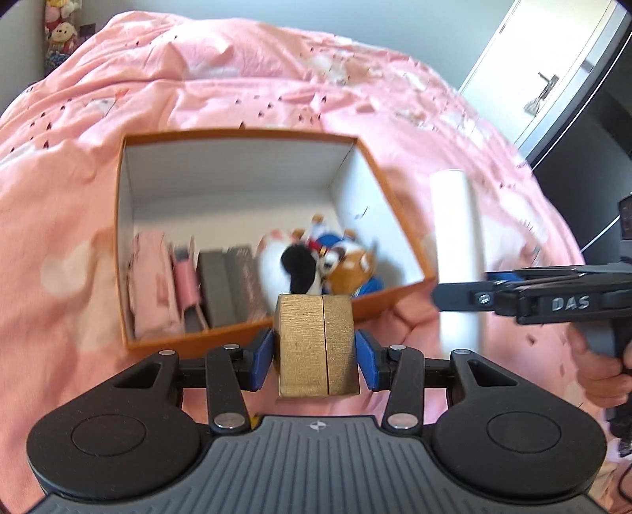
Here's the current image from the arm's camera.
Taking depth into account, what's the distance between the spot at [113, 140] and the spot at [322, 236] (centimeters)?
approx. 32.3cm
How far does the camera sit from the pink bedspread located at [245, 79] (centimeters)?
approx. 54.5cm
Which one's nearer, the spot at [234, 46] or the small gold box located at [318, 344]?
the small gold box located at [318, 344]
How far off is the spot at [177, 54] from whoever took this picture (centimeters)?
approx. 48.5cm
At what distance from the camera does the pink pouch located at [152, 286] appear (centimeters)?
approx. 20.4cm
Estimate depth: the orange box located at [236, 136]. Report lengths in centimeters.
approx. 30.5cm
